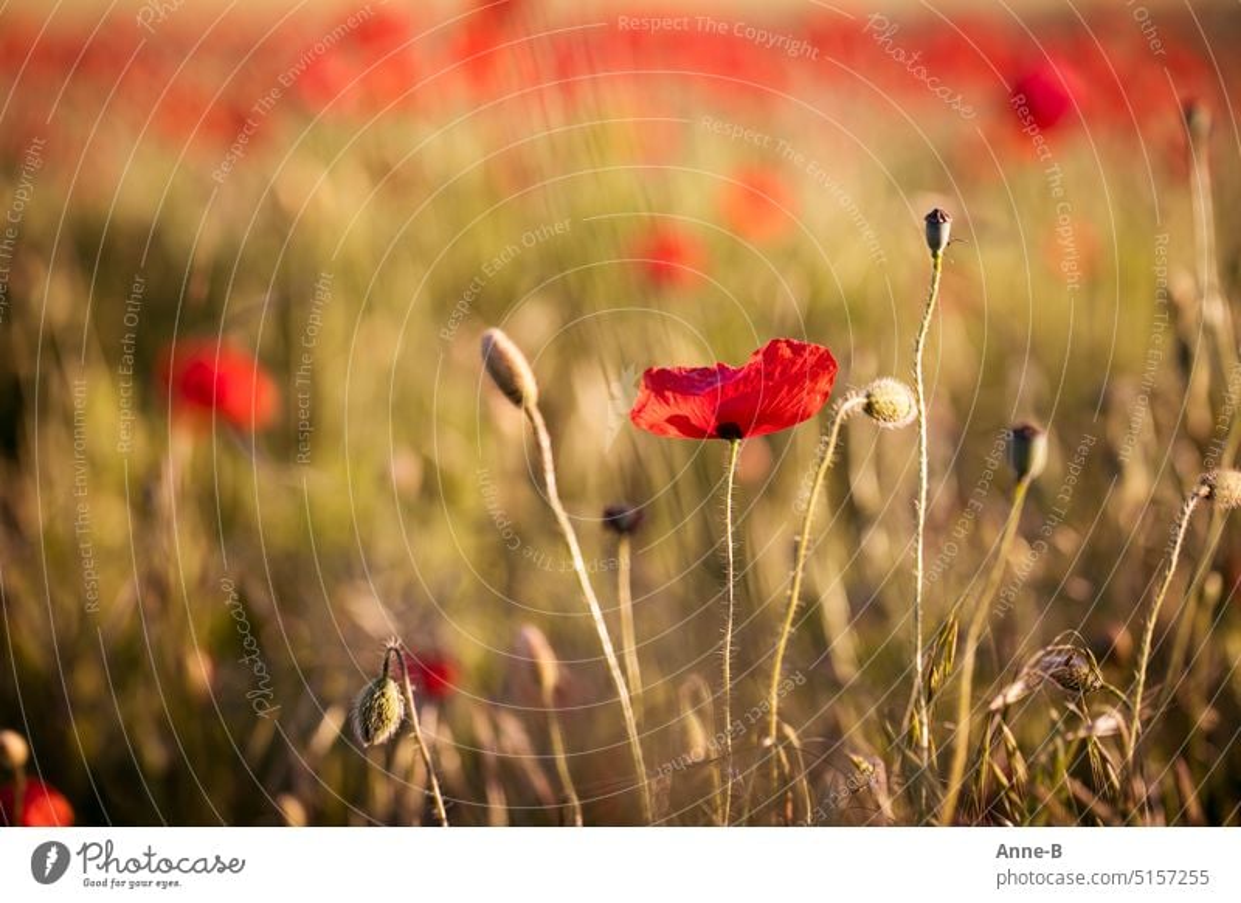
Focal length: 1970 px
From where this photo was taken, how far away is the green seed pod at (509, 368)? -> 53.1 cm.
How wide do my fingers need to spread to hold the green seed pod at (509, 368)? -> 1.0 cm.
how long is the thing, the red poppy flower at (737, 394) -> 5.5 cm.
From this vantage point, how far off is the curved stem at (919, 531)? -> 54.1 cm.
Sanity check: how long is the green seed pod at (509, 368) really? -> 2.3 cm.
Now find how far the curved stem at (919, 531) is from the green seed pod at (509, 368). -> 12.1 cm.
